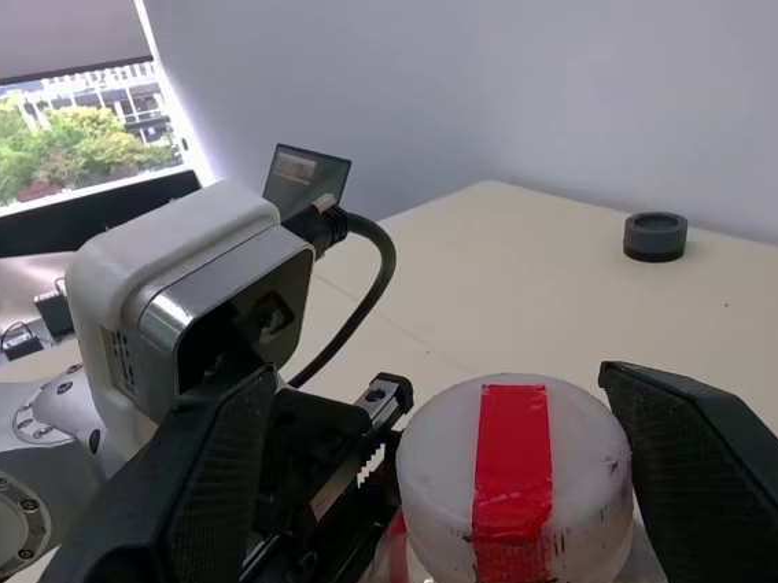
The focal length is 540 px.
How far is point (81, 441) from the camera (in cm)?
18.0
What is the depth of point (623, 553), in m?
0.079
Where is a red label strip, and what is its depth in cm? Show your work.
Pixel: (515, 460)
Opposite edges: (474, 485), (552, 488)
Size in pixels = √((552 − 474)² + (488 − 485)²) = 78 px
True size ≈ 1.1 cm
Distance = focal length × true size ÷ size in pixels = 540 × 1.1 ÷ 78 = 7.6 cm
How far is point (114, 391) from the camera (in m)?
0.121
